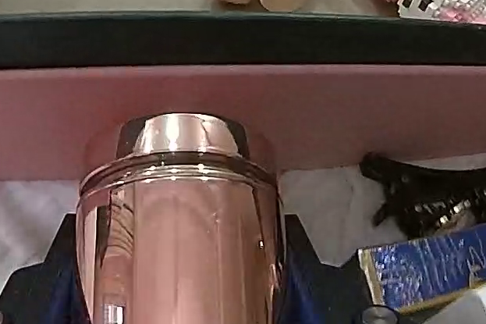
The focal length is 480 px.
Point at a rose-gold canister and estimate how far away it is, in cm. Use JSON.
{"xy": [177, 218], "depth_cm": 8.2}
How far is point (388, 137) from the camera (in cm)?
12.9
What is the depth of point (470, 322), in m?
0.09
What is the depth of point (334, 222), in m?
0.13
